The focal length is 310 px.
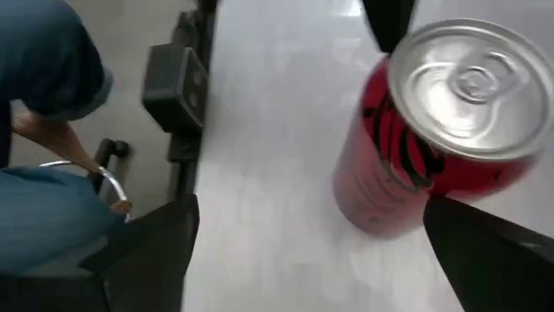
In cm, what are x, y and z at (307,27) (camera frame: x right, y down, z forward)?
(2.6, -11.1, 27.1)

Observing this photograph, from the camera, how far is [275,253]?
199 millimetres

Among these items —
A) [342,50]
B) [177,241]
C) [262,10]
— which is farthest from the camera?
[262,10]

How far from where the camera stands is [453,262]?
9.1cm

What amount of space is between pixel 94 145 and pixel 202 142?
1.04 meters

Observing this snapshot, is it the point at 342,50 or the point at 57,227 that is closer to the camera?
the point at 342,50

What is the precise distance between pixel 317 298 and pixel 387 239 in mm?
58

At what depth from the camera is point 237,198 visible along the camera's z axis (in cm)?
21.4

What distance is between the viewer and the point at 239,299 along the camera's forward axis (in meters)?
0.19

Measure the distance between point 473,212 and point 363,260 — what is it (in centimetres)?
11.7

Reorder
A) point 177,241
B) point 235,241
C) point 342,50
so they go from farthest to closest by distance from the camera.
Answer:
1. point 342,50
2. point 235,241
3. point 177,241

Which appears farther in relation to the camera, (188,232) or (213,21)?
(213,21)

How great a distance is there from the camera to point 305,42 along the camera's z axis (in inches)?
10.42

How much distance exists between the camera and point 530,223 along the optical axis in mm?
195

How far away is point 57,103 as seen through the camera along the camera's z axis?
0.59 meters

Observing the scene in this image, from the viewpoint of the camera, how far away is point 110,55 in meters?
1.25

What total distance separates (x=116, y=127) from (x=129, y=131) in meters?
0.06

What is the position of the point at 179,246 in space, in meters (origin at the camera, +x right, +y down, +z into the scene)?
(-0.027, 0.025, 0.088)

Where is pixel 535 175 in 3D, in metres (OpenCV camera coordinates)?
(0.177, 0.013, 0.207)

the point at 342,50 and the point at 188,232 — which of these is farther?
the point at 342,50

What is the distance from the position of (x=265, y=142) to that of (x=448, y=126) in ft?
0.49

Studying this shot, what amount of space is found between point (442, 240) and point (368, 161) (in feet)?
0.12

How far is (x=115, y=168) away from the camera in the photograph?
41.45 inches
